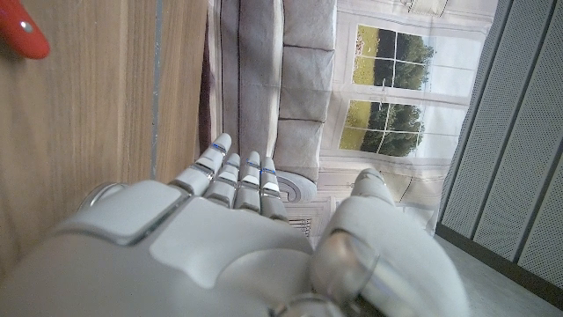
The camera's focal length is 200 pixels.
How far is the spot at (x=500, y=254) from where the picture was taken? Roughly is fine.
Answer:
1.05 metres.
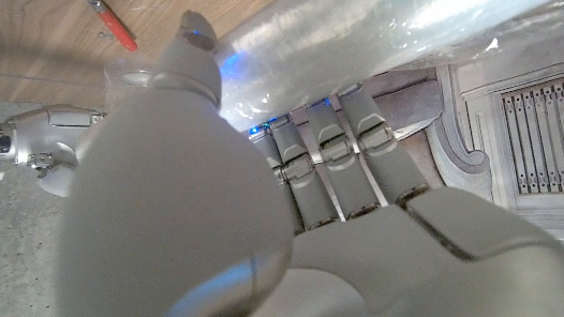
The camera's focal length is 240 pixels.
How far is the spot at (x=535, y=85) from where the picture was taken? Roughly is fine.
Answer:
0.42 metres.
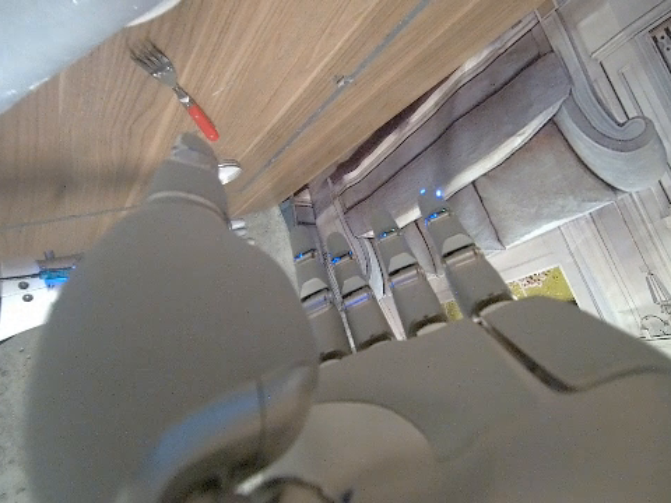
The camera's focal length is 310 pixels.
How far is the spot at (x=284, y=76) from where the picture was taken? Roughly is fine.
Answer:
0.42 metres.
